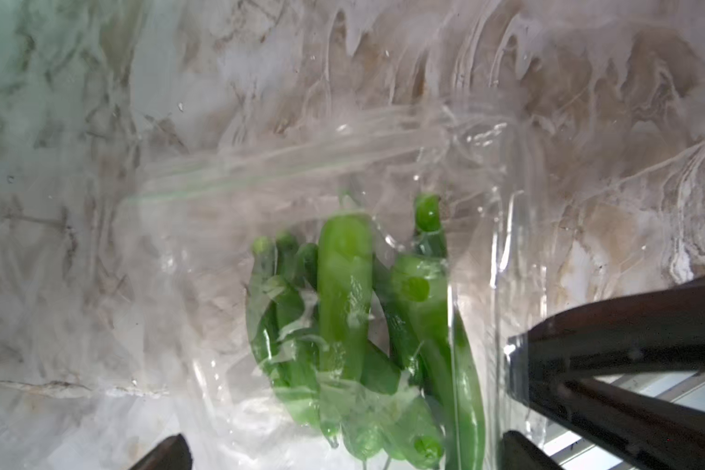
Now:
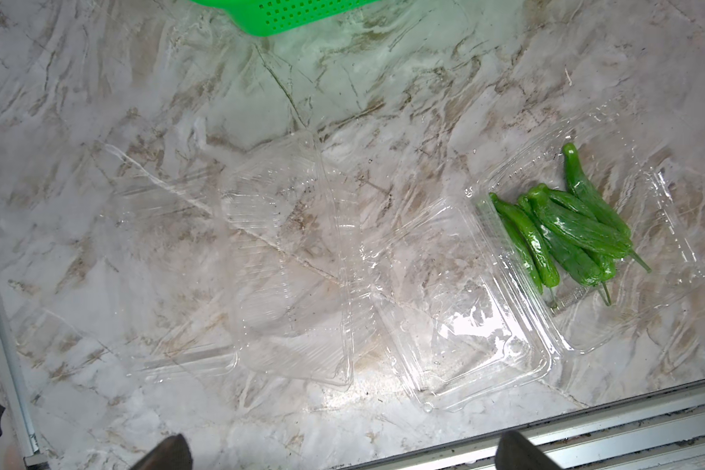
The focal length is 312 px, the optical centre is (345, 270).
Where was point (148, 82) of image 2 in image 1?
out of view
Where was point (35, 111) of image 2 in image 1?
out of view
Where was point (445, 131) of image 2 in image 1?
[116, 85]
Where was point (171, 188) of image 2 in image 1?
out of view
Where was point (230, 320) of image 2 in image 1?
out of view
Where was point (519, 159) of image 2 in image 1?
[261, 101]
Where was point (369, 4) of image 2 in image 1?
out of view
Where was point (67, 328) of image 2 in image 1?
out of view
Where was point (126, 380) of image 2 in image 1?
out of view
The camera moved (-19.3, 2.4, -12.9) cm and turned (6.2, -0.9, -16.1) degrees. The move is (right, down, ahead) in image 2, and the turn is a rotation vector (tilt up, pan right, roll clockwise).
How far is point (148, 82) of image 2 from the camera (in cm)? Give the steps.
Match in image 1: out of view, so can't triangulate
Depth by eye ≈ 31.6 cm
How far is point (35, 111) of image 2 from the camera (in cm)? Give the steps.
Match in image 1: out of view, so can't triangulate
Depth by eye ≈ 32.0 cm
